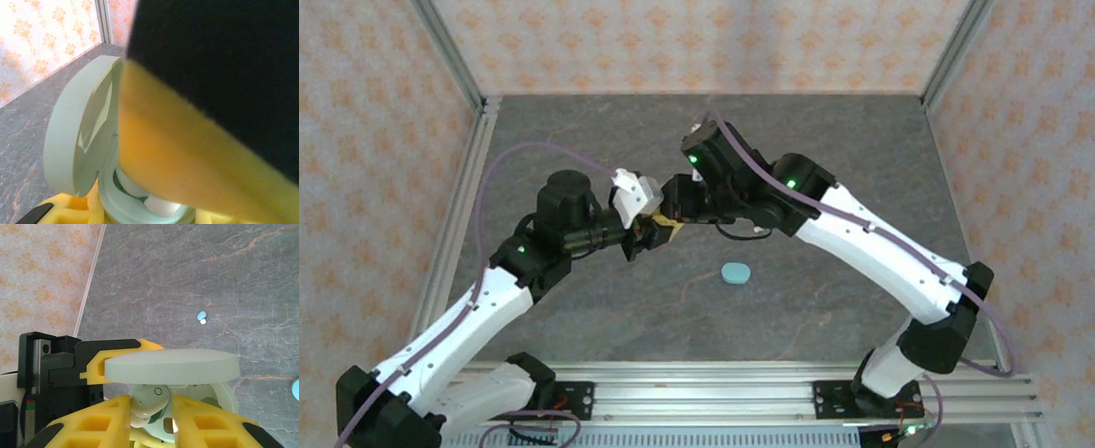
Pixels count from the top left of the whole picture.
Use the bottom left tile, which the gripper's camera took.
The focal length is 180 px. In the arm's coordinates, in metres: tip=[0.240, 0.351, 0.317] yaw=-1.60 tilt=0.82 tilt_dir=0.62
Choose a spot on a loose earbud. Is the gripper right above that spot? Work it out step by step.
Loose earbud: pixel (202, 317)
Going straight down, the gripper lands at: (152, 402)
Offset right in the image ≈ -0.056 m (as if seen from straight overhead; perspective puts the point's pixel right of the landing spot)
Offset up in the image ≈ 0.116 m
Image right, in the arm's axes = (cos(yaw), sin(yaw)) = (cos(-1.60), sin(-1.60)) = (-0.029, -1.000)
Image up, in the arm's axes = (-sin(yaw), cos(yaw)) = (1.000, -0.029)
Move = offset right * image right + offset up * image up = -0.056 * (-0.029, -1.000) + 0.116 * (1.000, -0.029) = (0.118, 0.053) m
Target = tip + move = (0.240, 0.351) + (0.118, 0.053) = (0.358, 0.404) m
Distance to move = sqrt(0.118^2 + 0.053^2) = 0.129 m
Lined up (within 0.02 m)? 0.129 >= 0.02, so no
